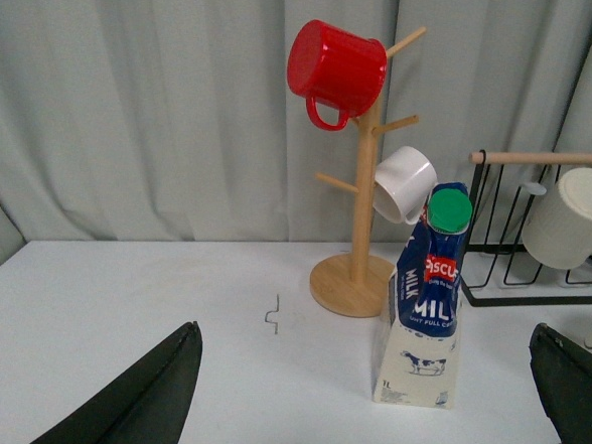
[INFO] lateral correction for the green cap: Right.
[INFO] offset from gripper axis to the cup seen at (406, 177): Right: 3 in, down: 4 in.
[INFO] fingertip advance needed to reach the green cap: 7 in.
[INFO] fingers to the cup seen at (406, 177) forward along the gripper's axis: 14 in.
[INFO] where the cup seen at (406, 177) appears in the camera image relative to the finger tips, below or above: Above.
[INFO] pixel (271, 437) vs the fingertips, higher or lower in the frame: Lower.
